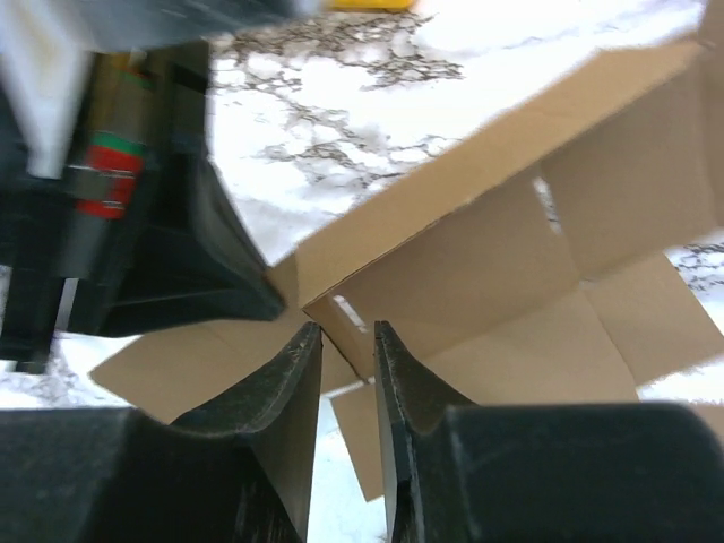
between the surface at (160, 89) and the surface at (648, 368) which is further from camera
The surface at (648, 368)
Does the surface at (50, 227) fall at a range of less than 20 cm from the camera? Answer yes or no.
Yes
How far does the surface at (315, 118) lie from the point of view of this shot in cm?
32.0 cm
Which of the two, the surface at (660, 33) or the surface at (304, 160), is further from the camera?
The surface at (304, 160)
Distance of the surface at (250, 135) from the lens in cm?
34.1 cm
